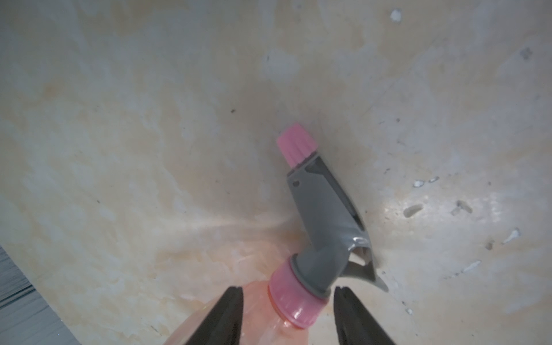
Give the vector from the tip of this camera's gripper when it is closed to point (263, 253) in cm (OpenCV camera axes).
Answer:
(-1.2, -0.5, 3.2)

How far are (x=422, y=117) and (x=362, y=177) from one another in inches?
1.29

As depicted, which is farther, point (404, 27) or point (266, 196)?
point (266, 196)

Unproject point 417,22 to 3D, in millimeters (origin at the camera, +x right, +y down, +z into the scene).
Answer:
(49, -53, 69)

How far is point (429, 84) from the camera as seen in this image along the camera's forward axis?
7.4 cm

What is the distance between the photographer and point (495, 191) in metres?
0.082

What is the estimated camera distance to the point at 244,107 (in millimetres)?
95

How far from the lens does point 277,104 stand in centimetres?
9.1

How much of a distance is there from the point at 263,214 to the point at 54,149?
0.164 metres

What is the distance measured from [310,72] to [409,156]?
0.055m

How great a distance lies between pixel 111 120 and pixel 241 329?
13.6cm

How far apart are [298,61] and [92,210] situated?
0.631 ft

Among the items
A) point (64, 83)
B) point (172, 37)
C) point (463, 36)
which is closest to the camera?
point (463, 36)

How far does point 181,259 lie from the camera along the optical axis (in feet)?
0.497

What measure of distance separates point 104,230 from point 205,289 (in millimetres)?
99

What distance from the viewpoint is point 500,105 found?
0.071m

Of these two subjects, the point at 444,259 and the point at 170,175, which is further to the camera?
the point at 170,175

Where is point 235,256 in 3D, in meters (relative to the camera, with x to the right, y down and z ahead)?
(-0.032, 0.050, 0.135)

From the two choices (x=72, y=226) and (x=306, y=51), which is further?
(x=72, y=226)

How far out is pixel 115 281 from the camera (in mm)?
192

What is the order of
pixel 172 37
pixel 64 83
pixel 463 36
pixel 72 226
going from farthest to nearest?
pixel 72 226
pixel 64 83
pixel 172 37
pixel 463 36

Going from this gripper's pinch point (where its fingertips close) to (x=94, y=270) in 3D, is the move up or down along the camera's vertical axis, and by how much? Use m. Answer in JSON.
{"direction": "down", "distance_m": 0.035}

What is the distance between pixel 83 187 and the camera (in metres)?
0.150

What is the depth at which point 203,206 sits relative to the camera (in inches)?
4.94

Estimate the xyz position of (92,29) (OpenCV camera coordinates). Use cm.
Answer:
(-9.8, -7.3, 10.0)

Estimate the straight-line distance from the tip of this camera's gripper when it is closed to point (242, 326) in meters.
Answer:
0.028

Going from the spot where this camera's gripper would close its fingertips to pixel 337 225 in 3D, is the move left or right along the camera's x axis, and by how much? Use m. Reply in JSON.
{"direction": "right", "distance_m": 0.028}
